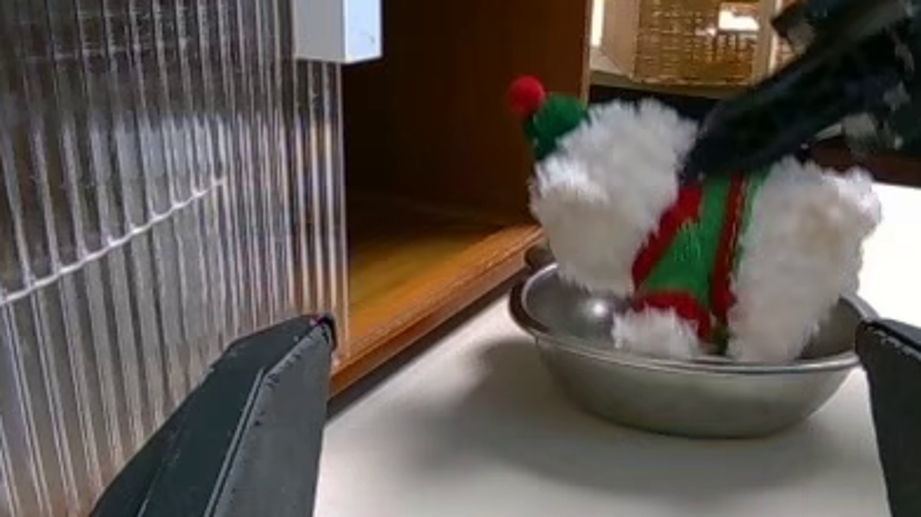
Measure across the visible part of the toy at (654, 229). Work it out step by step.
Real size ≈ 12.5 cm
Edge pixels: (532, 187), (843, 295)
Apparent size = √((843 - 532)² + (295 - 187)²) = 329 px
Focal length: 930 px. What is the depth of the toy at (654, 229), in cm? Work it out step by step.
Depth = focal length · real size / apparent size = 930 · 12.5 / 329 = 35.3 cm
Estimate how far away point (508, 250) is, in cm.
46.4
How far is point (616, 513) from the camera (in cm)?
29.9
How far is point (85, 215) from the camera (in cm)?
23.6
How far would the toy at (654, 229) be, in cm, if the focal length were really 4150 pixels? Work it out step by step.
Depth = focal length · real size / apparent size = 4150 · 12.5 / 329 = 157.7 cm
